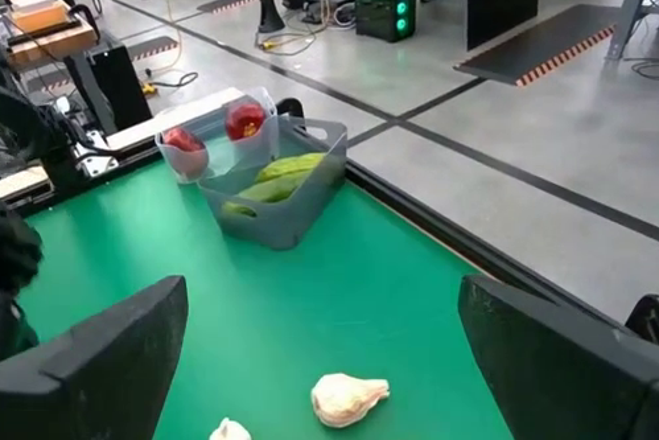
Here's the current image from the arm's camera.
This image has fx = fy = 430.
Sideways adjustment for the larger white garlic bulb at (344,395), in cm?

4.2 right

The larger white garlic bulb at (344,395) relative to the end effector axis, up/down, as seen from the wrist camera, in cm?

20.0 down

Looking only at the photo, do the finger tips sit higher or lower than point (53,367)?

higher

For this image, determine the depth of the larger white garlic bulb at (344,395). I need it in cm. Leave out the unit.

35.5

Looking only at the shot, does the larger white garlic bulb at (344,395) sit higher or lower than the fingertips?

lower

